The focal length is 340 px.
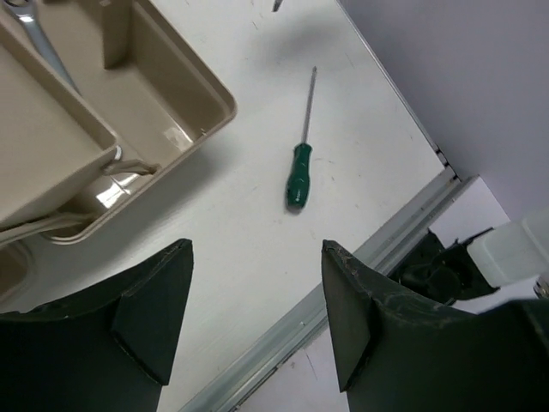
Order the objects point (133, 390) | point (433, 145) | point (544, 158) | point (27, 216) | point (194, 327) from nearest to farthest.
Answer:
1. point (133, 390)
2. point (27, 216)
3. point (194, 327)
4. point (544, 158)
5. point (433, 145)

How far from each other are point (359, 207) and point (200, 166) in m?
0.247

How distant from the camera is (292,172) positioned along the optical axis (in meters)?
0.465

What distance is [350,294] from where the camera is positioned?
94 mm

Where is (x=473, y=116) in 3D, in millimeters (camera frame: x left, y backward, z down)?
(-363, -590, -164)

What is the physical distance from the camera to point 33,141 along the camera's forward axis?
0.245 m

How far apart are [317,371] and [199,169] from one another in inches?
11.65

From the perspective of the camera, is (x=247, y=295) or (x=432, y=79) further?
(x=432, y=79)

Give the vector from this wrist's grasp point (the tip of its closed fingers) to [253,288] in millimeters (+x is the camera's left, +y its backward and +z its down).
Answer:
(13, -272, 83)

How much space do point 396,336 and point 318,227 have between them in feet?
1.376

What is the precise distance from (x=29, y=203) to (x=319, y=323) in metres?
0.353

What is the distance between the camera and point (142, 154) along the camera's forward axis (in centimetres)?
40.3

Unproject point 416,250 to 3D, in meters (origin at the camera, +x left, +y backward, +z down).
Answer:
(-0.234, -0.529, 0.065)

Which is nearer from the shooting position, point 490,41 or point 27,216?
point 27,216

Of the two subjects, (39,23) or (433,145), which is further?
(433,145)

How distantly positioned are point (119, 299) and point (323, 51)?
57.6 cm

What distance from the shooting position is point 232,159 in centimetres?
45.1

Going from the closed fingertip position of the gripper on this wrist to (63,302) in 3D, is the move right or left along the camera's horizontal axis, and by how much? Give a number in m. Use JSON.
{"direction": "left", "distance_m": 0.043}

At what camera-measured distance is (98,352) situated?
6.9 centimetres

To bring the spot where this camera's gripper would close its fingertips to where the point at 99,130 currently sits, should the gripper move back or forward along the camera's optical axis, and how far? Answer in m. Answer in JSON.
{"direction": "forward", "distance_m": 0.094}

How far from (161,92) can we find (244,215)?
0.186 meters

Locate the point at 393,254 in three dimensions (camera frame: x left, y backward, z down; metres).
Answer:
(-0.193, -0.518, 0.070)

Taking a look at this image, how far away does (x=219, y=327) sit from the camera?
1.294 ft

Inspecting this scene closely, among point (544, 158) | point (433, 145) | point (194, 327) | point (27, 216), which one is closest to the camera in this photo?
point (27, 216)

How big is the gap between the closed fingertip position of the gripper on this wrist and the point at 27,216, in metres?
0.168

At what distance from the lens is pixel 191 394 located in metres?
0.367

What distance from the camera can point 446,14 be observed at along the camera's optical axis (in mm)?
541
